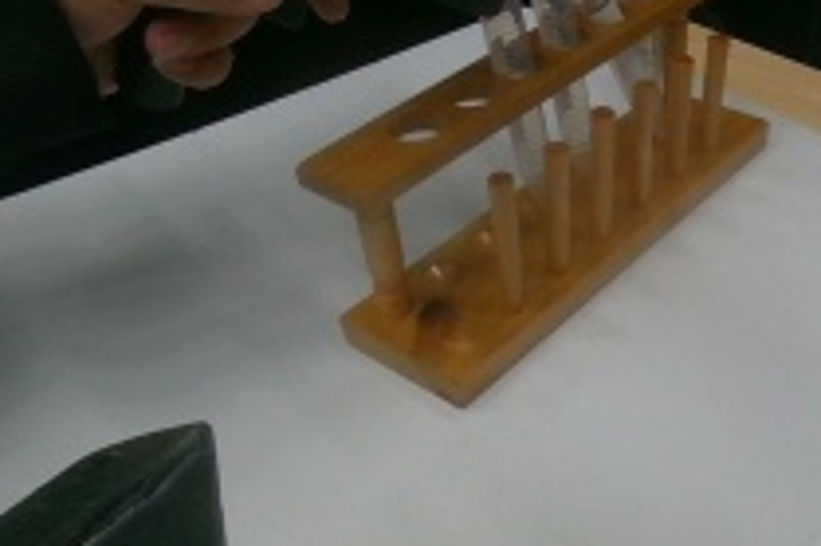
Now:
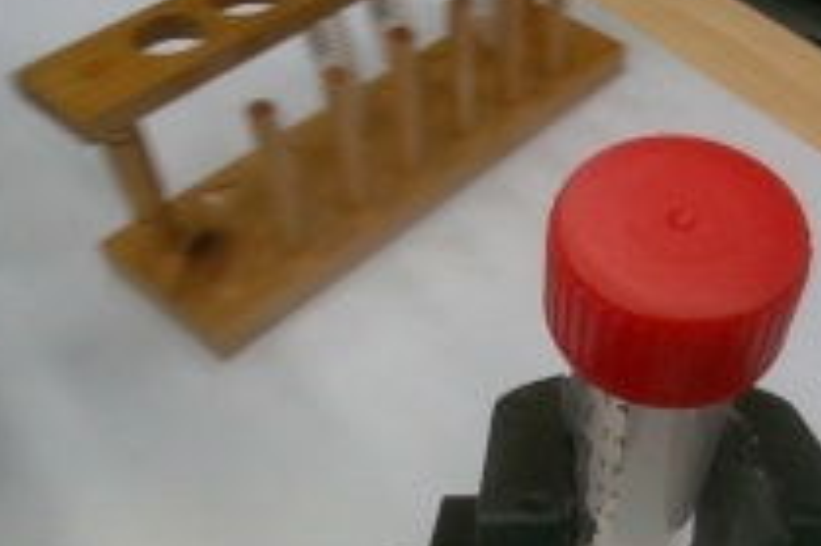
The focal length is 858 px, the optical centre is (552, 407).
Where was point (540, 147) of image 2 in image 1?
[706, 213]
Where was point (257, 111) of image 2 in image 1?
[496, 180]
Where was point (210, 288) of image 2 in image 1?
[445, 345]
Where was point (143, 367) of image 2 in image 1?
[390, 419]
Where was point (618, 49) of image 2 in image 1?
[762, 125]
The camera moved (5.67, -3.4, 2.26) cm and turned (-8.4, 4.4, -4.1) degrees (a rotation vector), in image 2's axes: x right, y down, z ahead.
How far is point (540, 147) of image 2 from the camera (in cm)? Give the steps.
In image 1: (706, 213)
Lens distortion: small
Corrected for the turn = (706, 213) rotated by (8.4, -4.4, 4.1) degrees = (662, 88)
Parallax in x = 662 - 540 = 122 px
Pixels from centre = 662 - 552 = 110 px
Depth = (focal length * move right - pixels from centre * move ahead) / parallax = (858 * 5.67 - 110 * 2.26) / 122 = (4864.86 - 248.6) / 122 = 4616.26 / 122 = 37.8 cm
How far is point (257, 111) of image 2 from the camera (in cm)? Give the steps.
In image 1: (496, 180)
Lens distortion: small
Corrected for the turn = (496, 180) rotated by (8.4, -4.4, 4.1) degrees = (447, 30)
Parallax in x = 447 - 257 = 190 px
Pixels from centre = 447 - 552 = -105 px
Depth = (focal length * move right - pixels from centre * move ahead) / parallax = (858 * 5.67 - (-105) * 2.26) / 190 = (4864.86 - (-237.3)) / 190 = 5102.16 / 190 = 26.9 cm
